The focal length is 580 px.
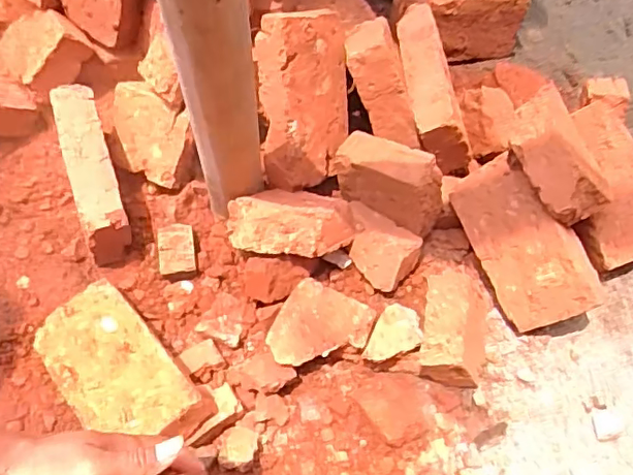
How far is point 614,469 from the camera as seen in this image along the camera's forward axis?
2.065ft

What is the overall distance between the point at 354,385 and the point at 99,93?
0.543 meters

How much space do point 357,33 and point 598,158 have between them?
1.086 feet

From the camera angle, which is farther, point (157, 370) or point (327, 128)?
point (327, 128)

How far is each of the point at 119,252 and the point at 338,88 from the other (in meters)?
0.328

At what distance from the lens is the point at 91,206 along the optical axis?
24.86 inches

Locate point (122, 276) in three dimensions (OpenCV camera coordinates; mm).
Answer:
(-228, 45, 683)

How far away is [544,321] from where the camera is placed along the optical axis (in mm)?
650

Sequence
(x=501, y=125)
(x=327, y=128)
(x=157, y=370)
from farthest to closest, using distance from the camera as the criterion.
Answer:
1. (x=501, y=125)
2. (x=327, y=128)
3. (x=157, y=370)

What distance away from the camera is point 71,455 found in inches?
15.23

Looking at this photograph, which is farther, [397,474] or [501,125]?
[501,125]

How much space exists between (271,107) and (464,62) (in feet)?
1.280

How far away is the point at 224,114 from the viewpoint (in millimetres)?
525

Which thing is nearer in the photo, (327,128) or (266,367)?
(266,367)

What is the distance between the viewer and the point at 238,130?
0.561 m

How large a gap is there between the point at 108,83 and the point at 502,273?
0.592 m

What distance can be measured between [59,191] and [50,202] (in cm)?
1.8

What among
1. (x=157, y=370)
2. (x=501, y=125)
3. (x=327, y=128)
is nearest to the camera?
(x=157, y=370)

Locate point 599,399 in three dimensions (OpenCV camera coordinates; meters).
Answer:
(0.323, 0.185, 0.664)

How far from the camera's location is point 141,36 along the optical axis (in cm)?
77.6

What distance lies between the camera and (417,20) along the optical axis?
735 millimetres

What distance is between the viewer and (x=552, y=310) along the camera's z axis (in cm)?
64.1

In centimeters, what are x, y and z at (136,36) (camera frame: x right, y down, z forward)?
(-24.1, -26.9, 77.9)
